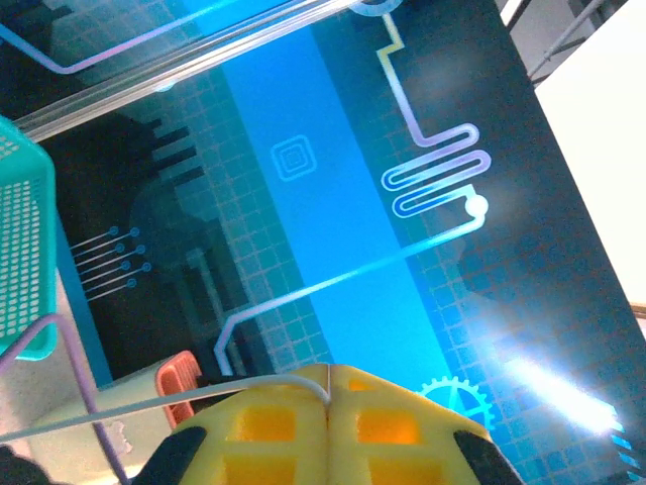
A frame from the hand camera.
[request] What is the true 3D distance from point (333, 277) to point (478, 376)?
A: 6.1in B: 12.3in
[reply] B
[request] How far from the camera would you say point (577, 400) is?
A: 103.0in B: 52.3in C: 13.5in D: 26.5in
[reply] D
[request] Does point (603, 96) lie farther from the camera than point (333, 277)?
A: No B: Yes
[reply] B
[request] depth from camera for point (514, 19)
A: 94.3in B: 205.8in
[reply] A
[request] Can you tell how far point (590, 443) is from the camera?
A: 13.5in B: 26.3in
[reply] B
